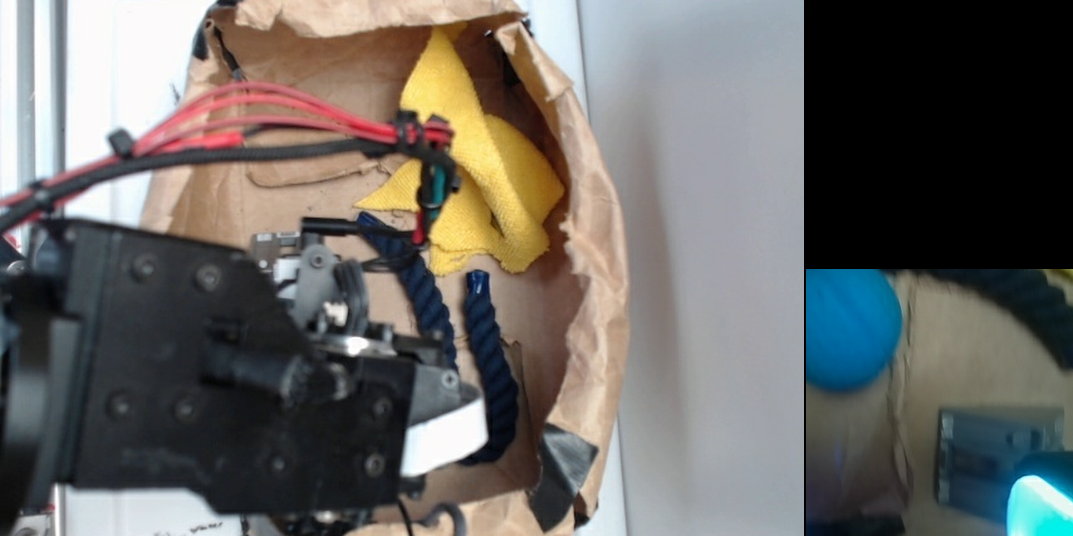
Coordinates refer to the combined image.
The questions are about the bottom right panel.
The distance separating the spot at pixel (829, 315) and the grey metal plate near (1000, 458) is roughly 103 millimeters.
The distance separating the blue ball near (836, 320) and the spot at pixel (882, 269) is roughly 52 millimeters.
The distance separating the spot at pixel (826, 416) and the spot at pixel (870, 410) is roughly 22 millimeters.
